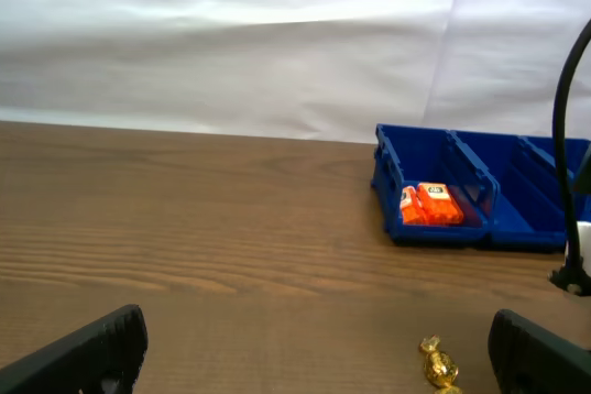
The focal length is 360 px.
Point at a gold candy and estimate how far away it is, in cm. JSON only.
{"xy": [439, 367], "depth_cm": 25.6}
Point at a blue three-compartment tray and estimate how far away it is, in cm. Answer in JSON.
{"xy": [520, 220], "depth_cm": 44.6}
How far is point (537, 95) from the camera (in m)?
0.566
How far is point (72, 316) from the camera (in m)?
0.283
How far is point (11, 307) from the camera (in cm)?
28.6
